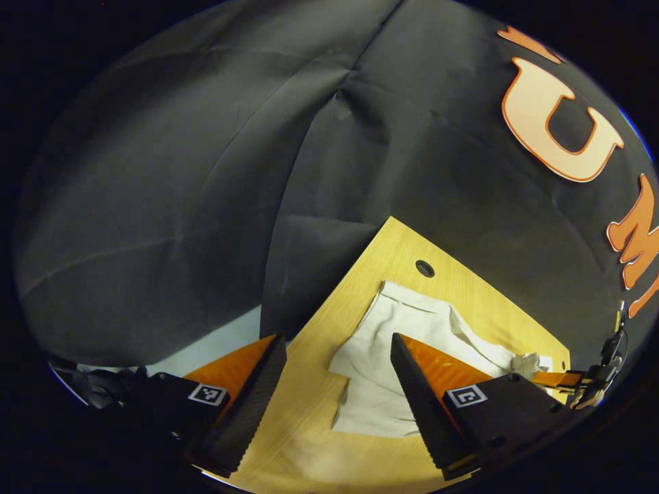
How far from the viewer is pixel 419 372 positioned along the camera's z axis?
8.9 centimetres

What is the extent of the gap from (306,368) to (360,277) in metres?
0.17

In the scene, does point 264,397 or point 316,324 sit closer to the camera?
point 264,397

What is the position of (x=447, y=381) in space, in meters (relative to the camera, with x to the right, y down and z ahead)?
(0.057, 0.075, 0.077)

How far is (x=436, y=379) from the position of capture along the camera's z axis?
81 millimetres

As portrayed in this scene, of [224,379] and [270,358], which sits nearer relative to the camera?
[224,379]

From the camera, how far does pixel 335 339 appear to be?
0.23m

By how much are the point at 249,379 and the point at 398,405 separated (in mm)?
194

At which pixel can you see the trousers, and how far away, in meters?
(381, 343), 0.239 meters

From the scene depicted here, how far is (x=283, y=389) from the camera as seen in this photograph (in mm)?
172

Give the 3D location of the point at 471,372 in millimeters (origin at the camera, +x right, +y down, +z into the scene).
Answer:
(74, 75, 79)

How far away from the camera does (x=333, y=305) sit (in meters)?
0.27

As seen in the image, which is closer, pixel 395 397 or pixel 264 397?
pixel 264 397

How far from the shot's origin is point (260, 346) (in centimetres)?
12.2

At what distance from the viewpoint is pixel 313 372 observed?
0.639 feet

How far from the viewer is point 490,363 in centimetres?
23.4

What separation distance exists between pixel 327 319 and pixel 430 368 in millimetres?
172
